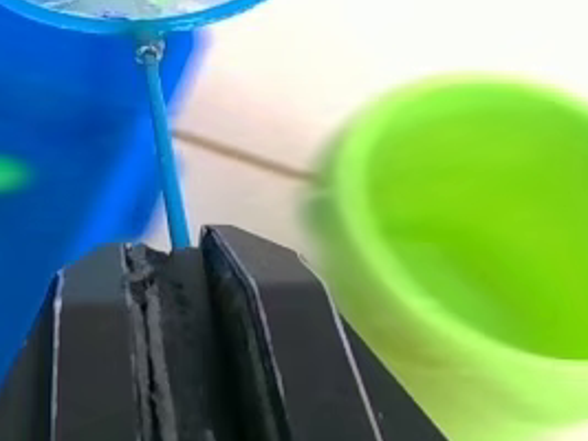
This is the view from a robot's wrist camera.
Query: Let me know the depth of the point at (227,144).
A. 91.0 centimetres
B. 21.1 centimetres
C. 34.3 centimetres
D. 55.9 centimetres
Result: C
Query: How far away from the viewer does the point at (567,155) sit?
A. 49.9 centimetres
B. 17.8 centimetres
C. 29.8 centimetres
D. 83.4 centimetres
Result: C
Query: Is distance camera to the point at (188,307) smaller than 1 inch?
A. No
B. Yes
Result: A
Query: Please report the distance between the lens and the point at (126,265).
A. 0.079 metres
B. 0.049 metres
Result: A
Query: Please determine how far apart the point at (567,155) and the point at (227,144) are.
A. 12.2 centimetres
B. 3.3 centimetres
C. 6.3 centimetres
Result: A
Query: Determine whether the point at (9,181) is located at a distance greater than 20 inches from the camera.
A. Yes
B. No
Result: B
